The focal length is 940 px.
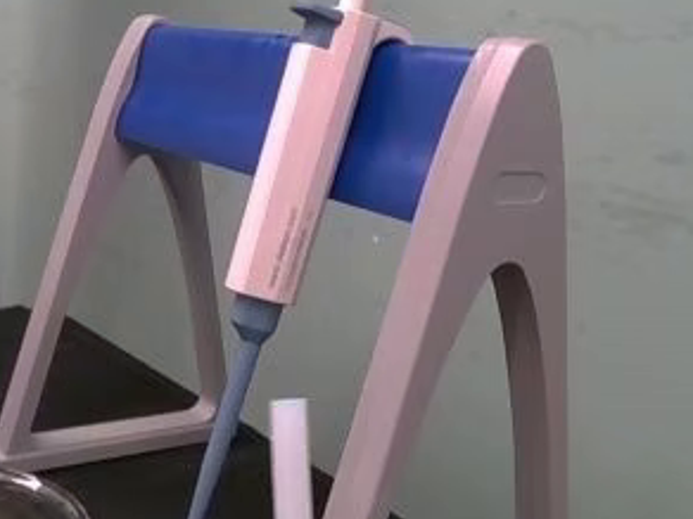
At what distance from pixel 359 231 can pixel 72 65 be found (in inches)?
26.91

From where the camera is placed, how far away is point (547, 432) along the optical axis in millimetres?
388

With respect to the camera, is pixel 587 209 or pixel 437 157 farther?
pixel 587 209

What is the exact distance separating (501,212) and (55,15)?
4.143 feet

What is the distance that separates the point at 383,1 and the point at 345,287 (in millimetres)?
290

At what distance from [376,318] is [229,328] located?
23.4 cm

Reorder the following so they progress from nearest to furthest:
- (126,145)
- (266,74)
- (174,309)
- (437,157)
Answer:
(437,157) → (266,74) → (126,145) → (174,309)

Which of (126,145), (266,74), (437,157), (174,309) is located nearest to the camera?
(437,157)

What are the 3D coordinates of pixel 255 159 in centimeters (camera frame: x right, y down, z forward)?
(-4.2, -4.6, 43.1)

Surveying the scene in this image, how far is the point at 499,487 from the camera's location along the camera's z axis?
834mm

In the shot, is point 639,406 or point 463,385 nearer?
point 639,406

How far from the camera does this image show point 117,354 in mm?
773

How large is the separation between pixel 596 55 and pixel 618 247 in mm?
152

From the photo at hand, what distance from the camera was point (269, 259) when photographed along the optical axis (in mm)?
368

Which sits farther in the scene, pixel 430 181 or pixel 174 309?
pixel 174 309

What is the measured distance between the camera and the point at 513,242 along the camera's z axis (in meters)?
0.344

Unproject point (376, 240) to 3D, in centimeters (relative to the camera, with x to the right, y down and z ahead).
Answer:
(2.8, -1.9, 93.0)

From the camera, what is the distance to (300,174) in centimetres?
36.7

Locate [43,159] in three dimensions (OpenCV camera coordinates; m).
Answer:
(-0.494, -0.163, 1.504)

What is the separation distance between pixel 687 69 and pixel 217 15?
0.608 m

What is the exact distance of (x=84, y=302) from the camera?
1.447 metres

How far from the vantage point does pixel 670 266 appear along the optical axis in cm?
70.9

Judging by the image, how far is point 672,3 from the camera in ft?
2.267
